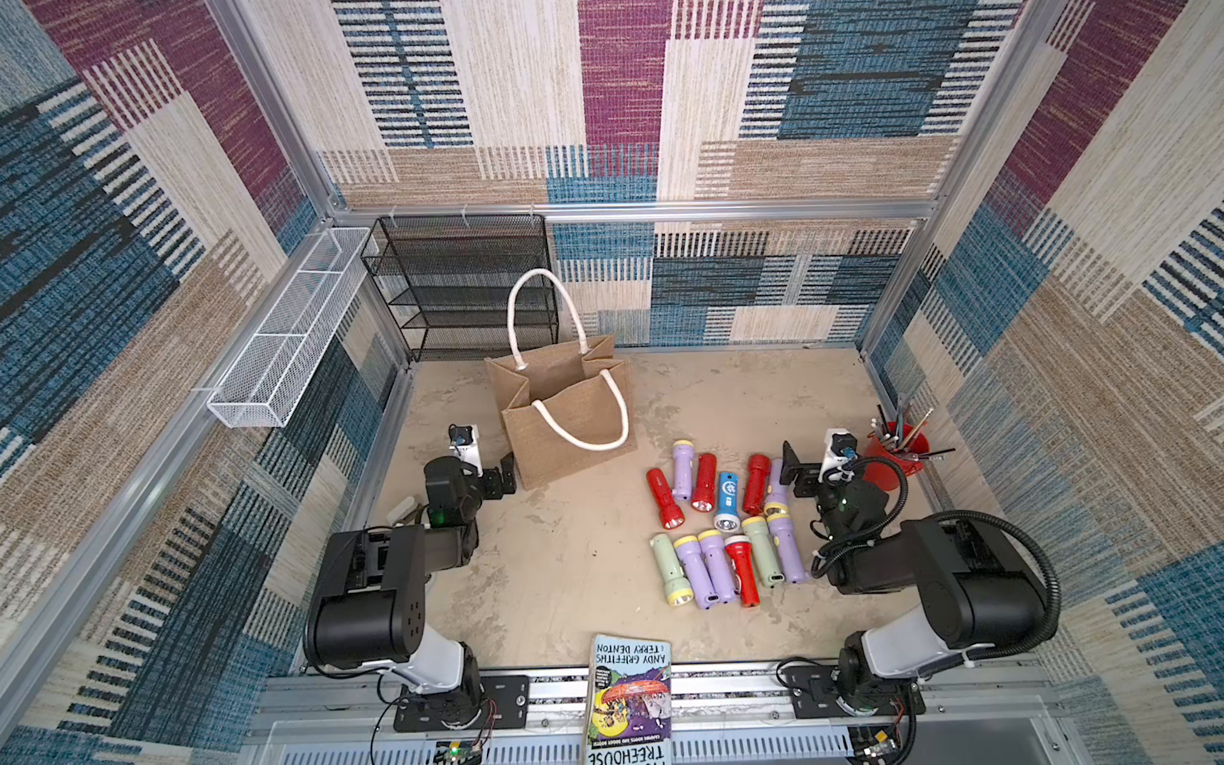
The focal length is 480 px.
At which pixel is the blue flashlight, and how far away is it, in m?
(727, 521), 0.910 m
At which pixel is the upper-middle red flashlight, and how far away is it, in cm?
(703, 500), 94.4 cm
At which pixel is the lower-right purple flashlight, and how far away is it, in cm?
(712, 543), 87.9 cm
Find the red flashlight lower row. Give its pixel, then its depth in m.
(739, 547), 0.871 m
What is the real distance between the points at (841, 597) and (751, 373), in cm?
53.8
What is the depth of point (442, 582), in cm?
87.0
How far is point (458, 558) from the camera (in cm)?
67.7
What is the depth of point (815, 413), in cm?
111.7
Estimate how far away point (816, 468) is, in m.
0.81
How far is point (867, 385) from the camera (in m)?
1.16
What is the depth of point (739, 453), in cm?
103.8
